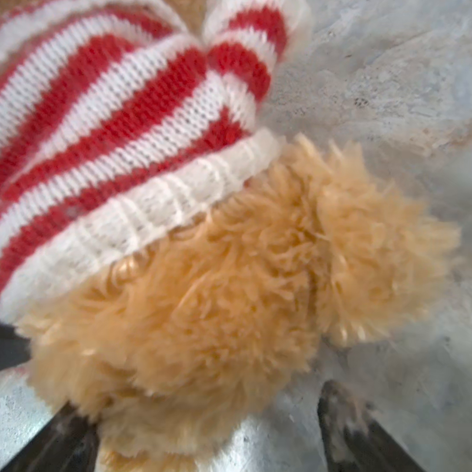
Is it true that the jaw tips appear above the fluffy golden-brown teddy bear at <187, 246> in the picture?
No.

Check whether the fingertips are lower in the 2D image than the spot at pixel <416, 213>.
Yes.

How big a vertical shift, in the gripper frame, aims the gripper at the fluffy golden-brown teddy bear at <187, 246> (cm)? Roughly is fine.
5 cm up.

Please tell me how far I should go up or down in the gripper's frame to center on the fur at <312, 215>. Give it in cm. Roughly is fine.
That's 5 cm up, gripper frame.

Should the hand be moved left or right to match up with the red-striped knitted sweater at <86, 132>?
That's left.

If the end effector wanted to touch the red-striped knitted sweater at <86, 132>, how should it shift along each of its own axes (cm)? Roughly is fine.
It's 3 cm left, 8 cm up and 2 cm forward.

